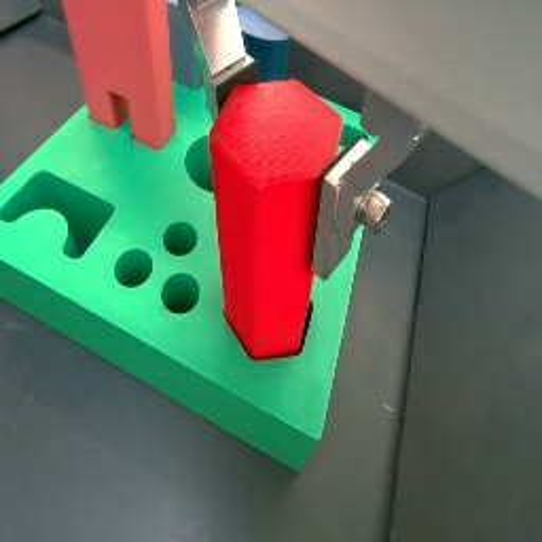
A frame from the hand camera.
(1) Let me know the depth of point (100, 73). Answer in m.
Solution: Approximately 0.225 m.
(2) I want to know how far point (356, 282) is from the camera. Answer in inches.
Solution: Somewhere near 10.8 in.
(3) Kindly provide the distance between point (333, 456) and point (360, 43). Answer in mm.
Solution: Just about 185 mm.
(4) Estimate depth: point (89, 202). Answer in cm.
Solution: The depth is 22.3 cm.
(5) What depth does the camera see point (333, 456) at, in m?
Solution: Point (333, 456) sits about 0.206 m away.
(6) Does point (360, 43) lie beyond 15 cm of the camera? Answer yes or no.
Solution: No
